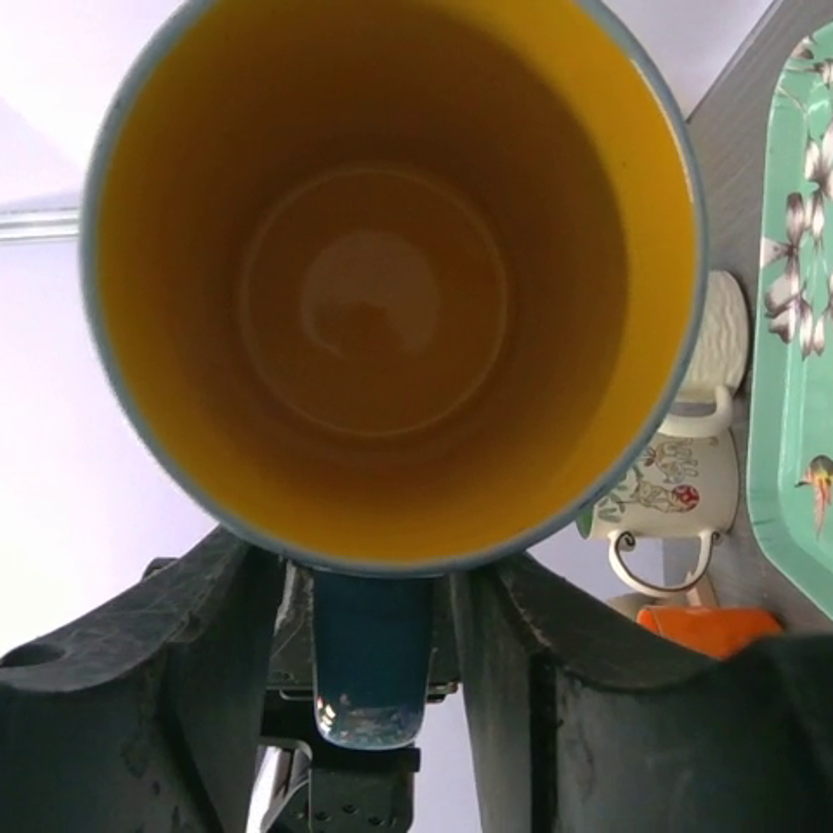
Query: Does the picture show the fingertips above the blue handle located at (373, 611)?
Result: yes
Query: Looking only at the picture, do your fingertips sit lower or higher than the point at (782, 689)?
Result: higher
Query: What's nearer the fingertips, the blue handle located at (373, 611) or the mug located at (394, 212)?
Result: blue handle
